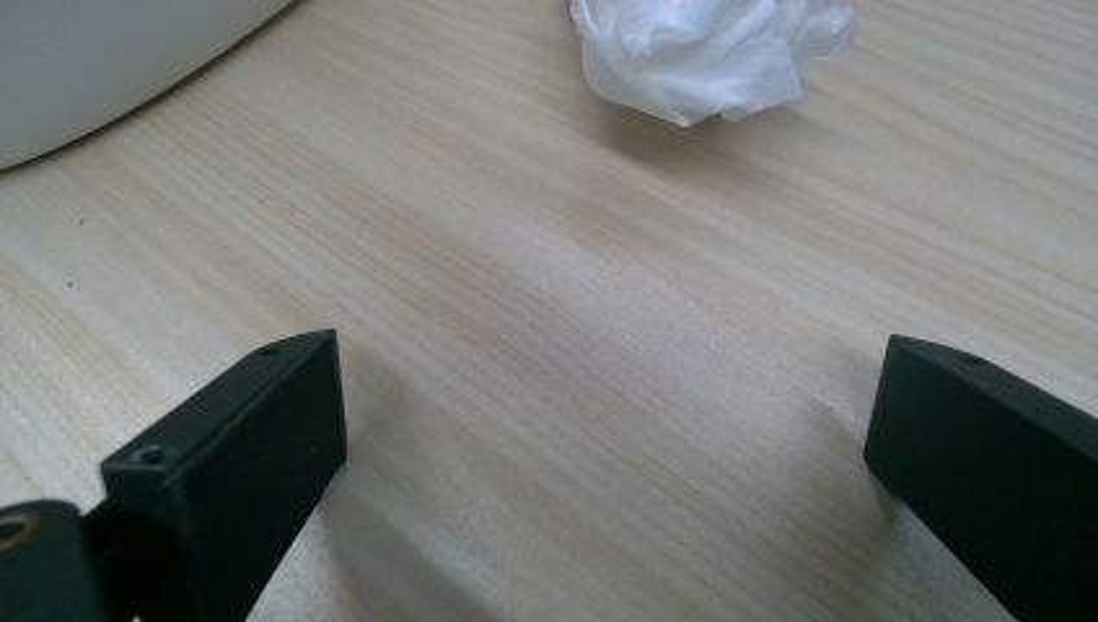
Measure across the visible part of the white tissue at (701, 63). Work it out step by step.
True span ≈ 4.3 cm
Edge pixels: (583, 63), (809, 63)
Span in the image = 809 - 583 = 226 px
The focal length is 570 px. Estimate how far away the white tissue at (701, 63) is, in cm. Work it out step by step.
Distance from the camera = focal length · true span / span in the image = 570 · 4.3 / 226 = 10.8 cm
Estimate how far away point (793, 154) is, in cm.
12.9
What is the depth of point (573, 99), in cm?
13.7
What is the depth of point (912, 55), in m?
0.145
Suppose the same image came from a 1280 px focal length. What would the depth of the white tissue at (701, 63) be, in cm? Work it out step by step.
Distance from the camera = focal length · true span / span in the image = 1280 · 4.3 / 226 = 24.4 cm
